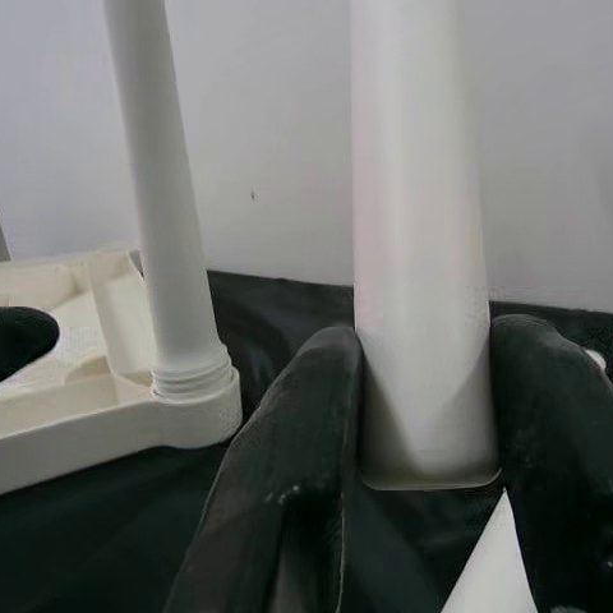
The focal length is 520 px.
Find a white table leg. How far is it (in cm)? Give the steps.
Pixel: (419, 229)
Opposite edges: (354, 246), (482, 239)
Apparent size = √((482 - 354)² + (246 - 239)²) = 128 px
Real size ≈ 2.4 cm
Distance from the camera = focal length × real size / apparent size = 520 × 2.4 / 128 = 9.8 cm
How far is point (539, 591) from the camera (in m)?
0.07
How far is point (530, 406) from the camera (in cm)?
6.9
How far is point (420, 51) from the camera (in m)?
0.10
